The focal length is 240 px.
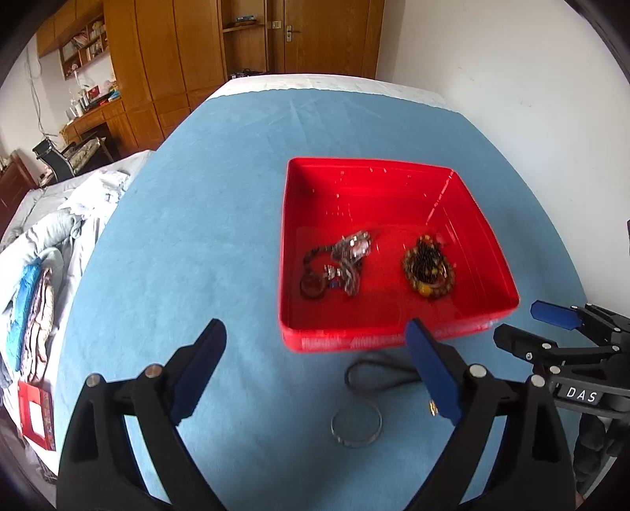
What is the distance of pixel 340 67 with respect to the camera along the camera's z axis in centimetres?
186.3

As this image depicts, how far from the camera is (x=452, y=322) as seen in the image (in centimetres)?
17.9

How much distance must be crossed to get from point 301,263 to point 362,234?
0.253 feet

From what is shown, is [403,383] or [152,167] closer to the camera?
[403,383]

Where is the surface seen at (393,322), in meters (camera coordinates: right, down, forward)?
(0.084, 0.068, 0.246)

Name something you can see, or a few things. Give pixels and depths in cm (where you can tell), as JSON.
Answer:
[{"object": "red tray", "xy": [394, 342], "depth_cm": 21.3}, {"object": "white wall", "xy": [512, 79]}, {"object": "blue cloth", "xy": [197, 236], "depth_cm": 30.3}, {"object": "red box", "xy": [36, 413]}, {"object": "silver bangle", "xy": [356, 427]}, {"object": "dark bead bracelet", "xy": [343, 263]}]

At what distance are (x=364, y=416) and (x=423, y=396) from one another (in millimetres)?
65

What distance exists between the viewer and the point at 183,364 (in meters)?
0.07

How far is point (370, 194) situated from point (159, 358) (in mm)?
357

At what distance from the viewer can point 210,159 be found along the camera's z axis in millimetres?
410

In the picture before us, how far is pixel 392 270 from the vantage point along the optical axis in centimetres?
28.4

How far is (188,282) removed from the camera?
0.26 m

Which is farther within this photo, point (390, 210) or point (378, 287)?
point (390, 210)

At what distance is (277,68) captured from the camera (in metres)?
1.84

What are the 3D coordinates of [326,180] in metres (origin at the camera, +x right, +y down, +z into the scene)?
(0.014, -0.112, 0.328)

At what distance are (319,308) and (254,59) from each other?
88.96 inches

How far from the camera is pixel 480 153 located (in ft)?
1.67

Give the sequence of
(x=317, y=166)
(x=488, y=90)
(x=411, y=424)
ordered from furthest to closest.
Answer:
1. (x=488, y=90)
2. (x=317, y=166)
3. (x=411, y=424)
